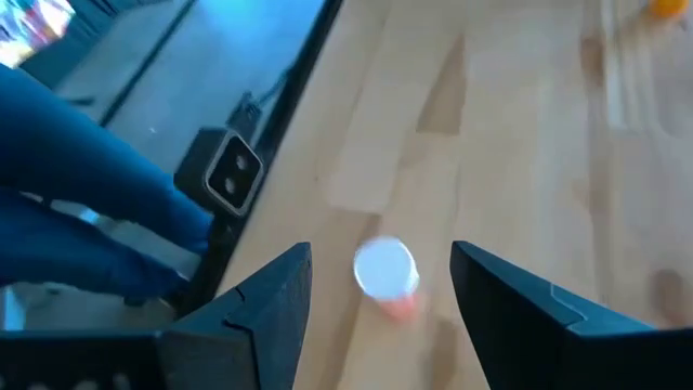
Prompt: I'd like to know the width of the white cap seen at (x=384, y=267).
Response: Around 1.0 inches

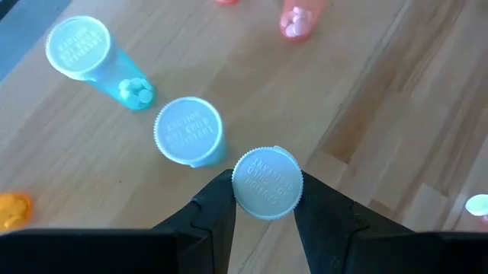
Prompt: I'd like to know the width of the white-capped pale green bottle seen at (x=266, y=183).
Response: Around 1.0 inches

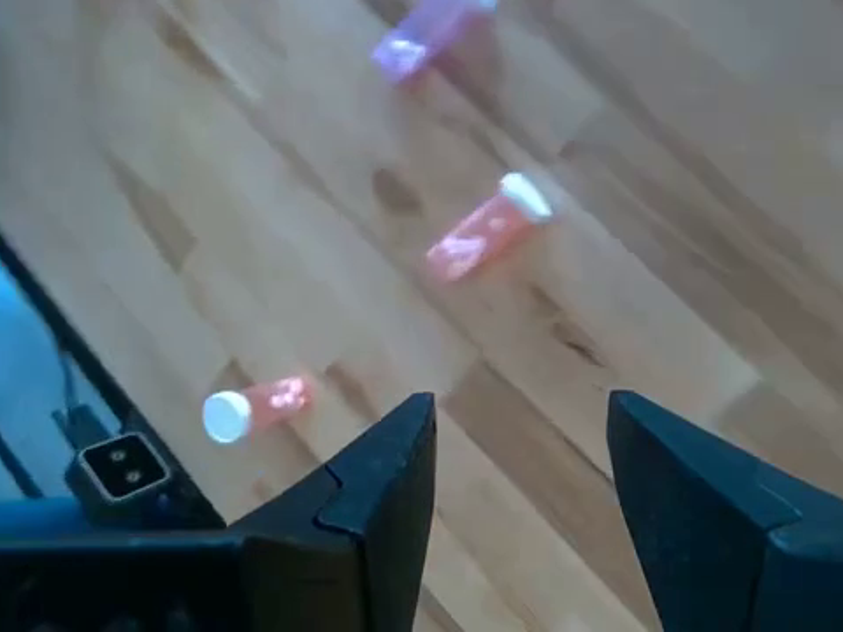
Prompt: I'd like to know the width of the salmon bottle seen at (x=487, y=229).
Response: Around 1.1 inches

